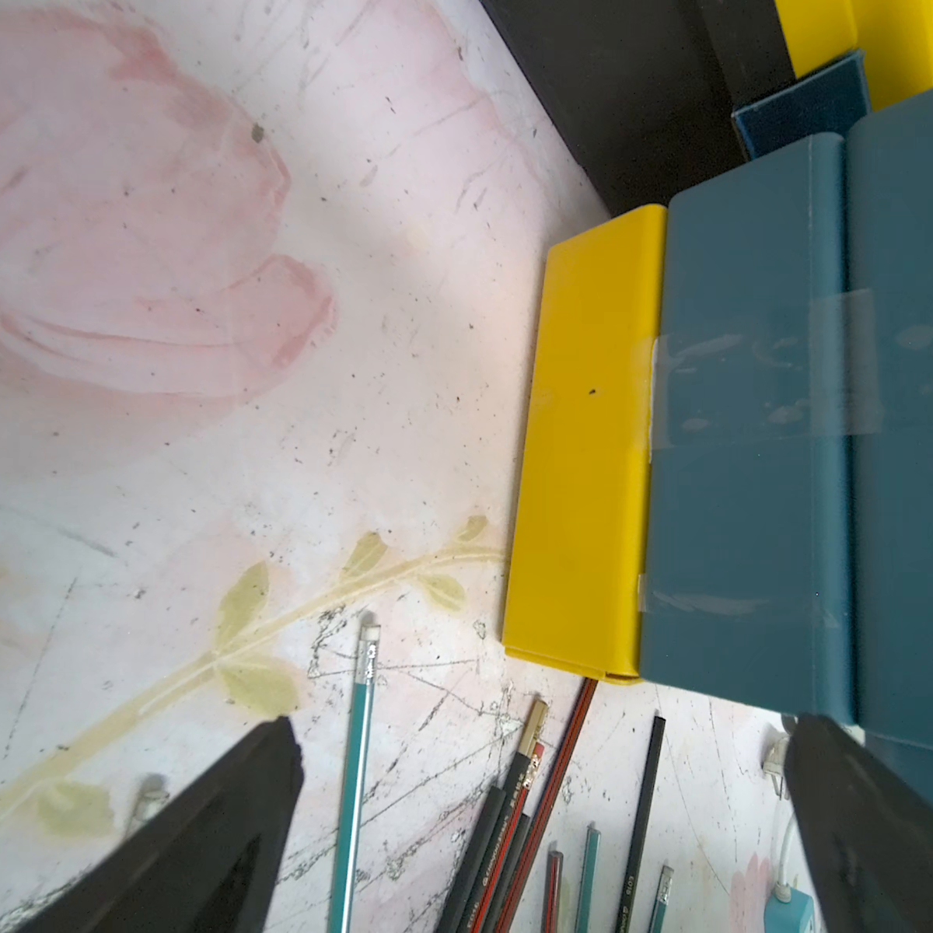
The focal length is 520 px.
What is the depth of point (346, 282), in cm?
20.8
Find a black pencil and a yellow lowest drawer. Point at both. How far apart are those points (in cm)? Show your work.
Black pencil: at (655, 740), depth ≈ 35.8 cm
Yellow lowest drawer: at (582, 490), depth ≈ 23.4 cm
Offset across the image ≈ 17.8 cm
Depth offset = 35.8 - 23.4 = 12.4 cm
Straight-line distance = sqrt(offset across the image^2 + depth offset^2) = sqrt(17.8^2 + 12.4^2) = 21.7 cm
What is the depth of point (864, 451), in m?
0.168
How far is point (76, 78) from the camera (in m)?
0.148
